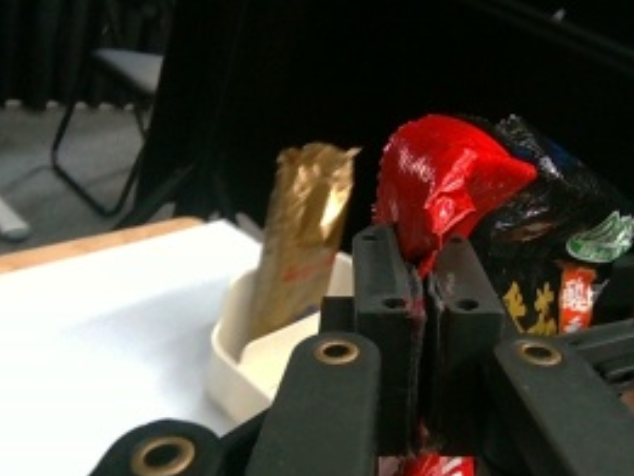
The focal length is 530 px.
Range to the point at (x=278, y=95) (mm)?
Around 1322 mm
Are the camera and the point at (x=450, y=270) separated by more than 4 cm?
Yep
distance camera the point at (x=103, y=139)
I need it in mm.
Around 2238 mm
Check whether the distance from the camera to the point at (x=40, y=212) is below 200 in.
Yep
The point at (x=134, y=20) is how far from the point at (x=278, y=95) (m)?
Around 1.286 m
